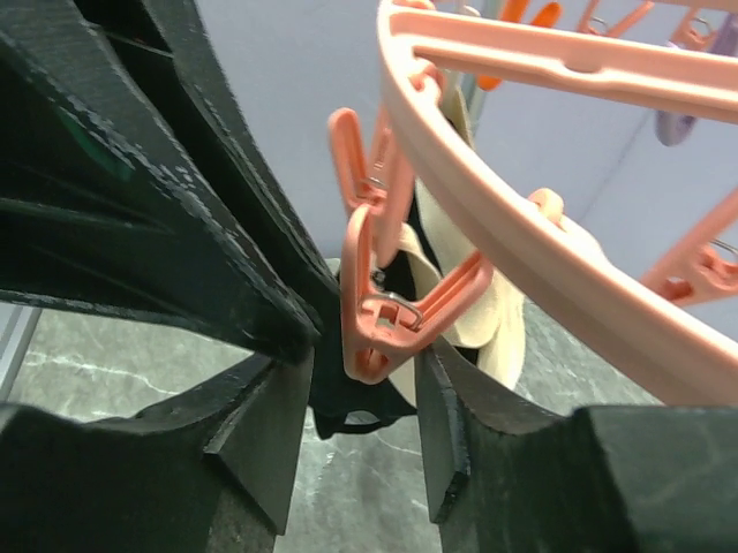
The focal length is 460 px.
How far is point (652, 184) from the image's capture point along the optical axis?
0.574 meters

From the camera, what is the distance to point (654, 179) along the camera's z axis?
0.570 meters

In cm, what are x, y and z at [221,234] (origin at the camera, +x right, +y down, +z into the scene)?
(-2.9, -0.7, 8.4)

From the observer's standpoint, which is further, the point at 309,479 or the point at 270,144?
the point at 270,144

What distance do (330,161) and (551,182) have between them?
30.6 cm

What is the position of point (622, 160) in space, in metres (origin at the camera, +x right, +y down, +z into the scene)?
(0.332, -0.154, 0.611)

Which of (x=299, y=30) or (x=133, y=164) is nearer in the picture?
(x=133, y=164)

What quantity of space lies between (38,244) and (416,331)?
0.278 feet

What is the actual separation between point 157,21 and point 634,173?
25.49 inches

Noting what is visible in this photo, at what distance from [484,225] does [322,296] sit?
0.040 metres

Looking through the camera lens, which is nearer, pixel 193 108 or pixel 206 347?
pixel 193 108

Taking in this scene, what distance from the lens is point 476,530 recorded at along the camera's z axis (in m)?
0.065

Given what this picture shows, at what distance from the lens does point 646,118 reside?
22.38 inches

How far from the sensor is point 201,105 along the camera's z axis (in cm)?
8.6

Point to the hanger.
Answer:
(554, 265)

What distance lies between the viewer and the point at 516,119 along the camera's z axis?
53.1 cm

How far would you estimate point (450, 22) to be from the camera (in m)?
0.132

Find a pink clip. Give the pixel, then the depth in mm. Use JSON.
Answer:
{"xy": [374, 328], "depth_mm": 107}

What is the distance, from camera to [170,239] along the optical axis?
8.6 centimetres
